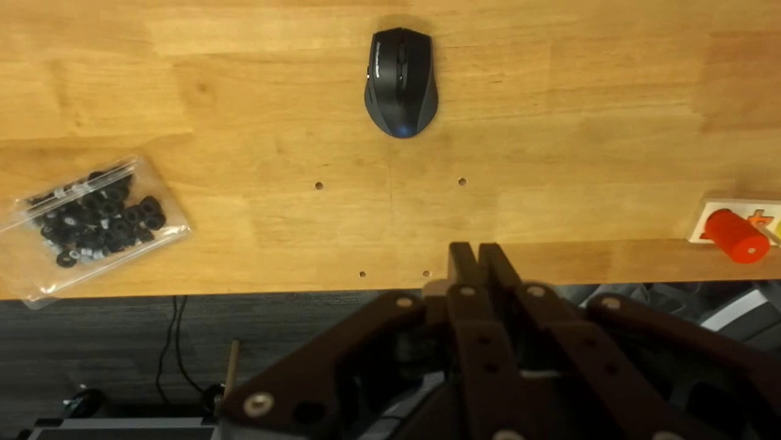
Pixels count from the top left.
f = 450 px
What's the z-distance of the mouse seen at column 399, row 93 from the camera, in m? ~0.396 m
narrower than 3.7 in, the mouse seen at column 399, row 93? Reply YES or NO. YES
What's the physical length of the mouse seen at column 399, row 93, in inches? ~3.8 in
